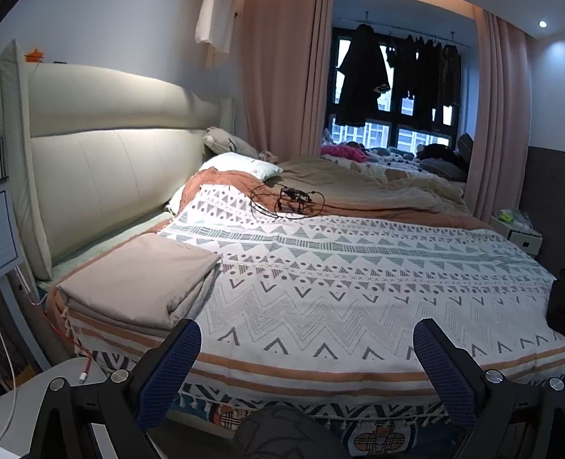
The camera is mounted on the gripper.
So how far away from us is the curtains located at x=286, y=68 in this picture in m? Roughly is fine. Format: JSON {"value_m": 1.7}
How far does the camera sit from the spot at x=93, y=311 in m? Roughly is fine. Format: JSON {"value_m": 0.4}
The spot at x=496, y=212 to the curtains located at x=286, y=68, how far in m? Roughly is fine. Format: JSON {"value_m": 2.0}
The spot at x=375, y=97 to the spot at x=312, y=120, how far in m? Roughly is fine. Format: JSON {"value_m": 0.8}
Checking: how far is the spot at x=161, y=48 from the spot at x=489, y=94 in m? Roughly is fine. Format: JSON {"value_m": 2.3}
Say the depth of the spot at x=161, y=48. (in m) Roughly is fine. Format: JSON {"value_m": 1.1}
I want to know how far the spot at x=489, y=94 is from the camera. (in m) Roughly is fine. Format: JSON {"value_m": 1.3}
